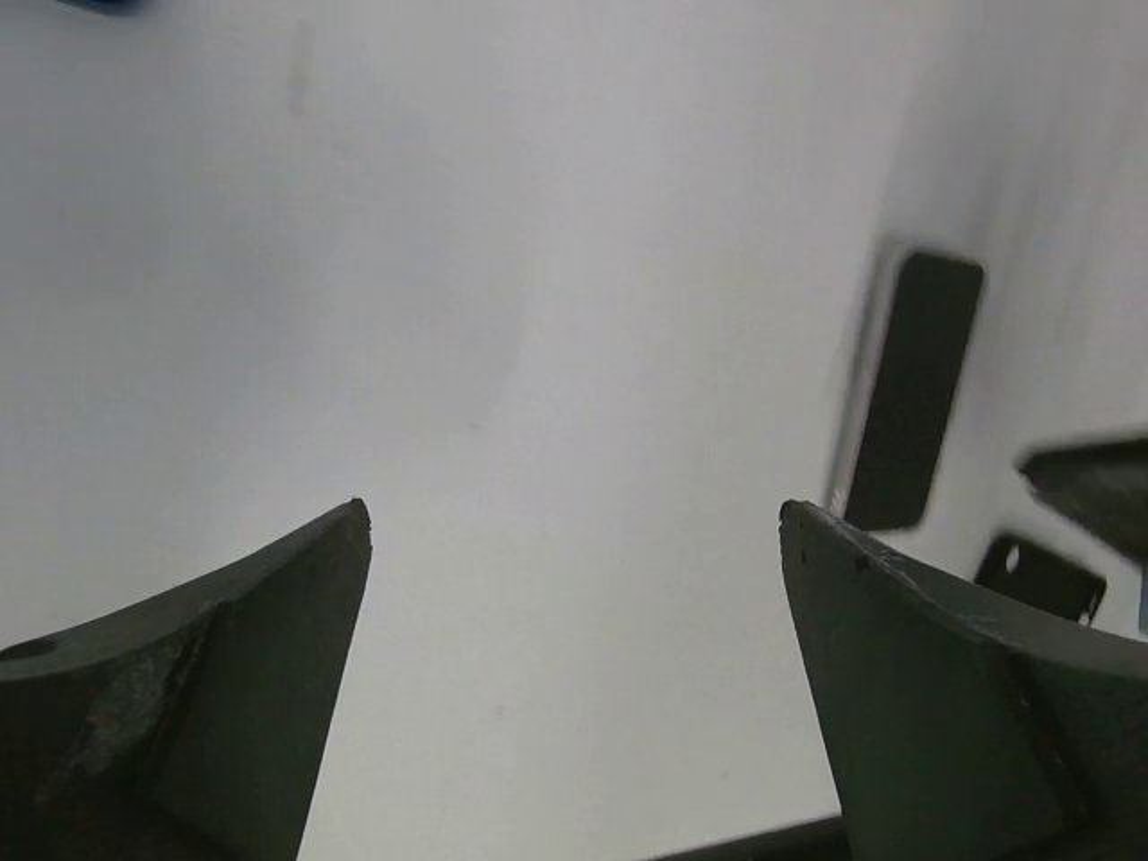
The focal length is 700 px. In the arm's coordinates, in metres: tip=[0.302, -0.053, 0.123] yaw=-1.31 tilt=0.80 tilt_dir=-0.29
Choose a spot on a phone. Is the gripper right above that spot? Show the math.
Phone: pixel (919, 318)
Spot straight below the gripper: (424, 424)
Error right in the image ≈ 0.246 m
Error up in the image ≈ 0.030 m
Image right, in the arm's axes = (cos(yaw), sin(yaw)) = (cos(-1.31), sin(-1.31)) = (0.258, -0.966)
Image up, in the arm's axes = (-sin(yaw), cos(yaw)) = (0.966, 0.258)
Move = error right × image right + error up × image up = 0.246 × (0.258, -0.966) + 0.030 × (0.966, 0.258) = (0.092, -0.230) m
Target = tip + move = (0.302, -0.053) + (0.092, -0.230) = (0.394, -0.283) m
Length of the move = √(0.092² + (-0.230)²) = 0.248 m
Lined up (within 0.02 m)? 0.248 ≥ 0.02, so no
